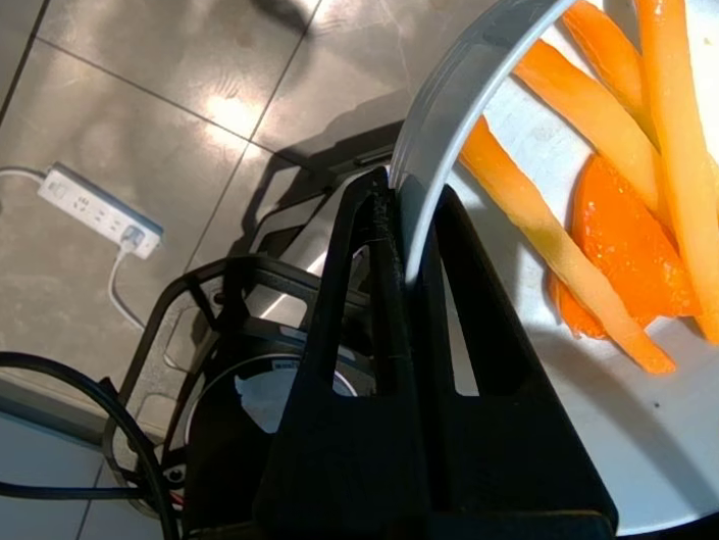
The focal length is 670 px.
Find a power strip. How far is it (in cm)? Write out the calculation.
Position in the image: (66, 190)
Edge pixels: (45, 176), (157, 246)
Apparent size = sqrt((157 - 45)**2 + (246 - 176)**2) = 132 px
Physical size ~ 21.3 cm
Depth = focal length * physical size / apparent size = 670 * 21.3 / 132 = 108.1 cm
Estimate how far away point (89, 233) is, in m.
1.16
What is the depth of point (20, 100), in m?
1.07
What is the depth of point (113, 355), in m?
1.25
